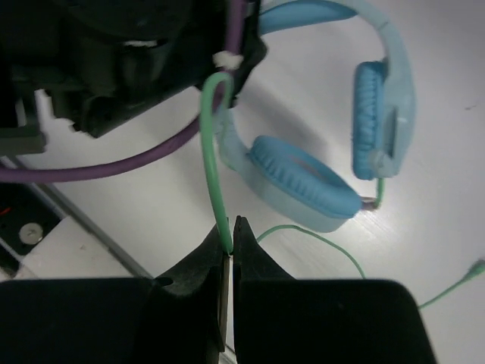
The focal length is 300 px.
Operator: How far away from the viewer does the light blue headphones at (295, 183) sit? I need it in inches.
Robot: 10.2 inches
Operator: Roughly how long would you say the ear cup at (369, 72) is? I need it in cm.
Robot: 10.0 centimeters
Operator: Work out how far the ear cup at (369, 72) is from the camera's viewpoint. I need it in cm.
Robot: 25.2 centimeters
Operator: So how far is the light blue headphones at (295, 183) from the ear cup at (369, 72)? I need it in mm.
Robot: 113 millimeters
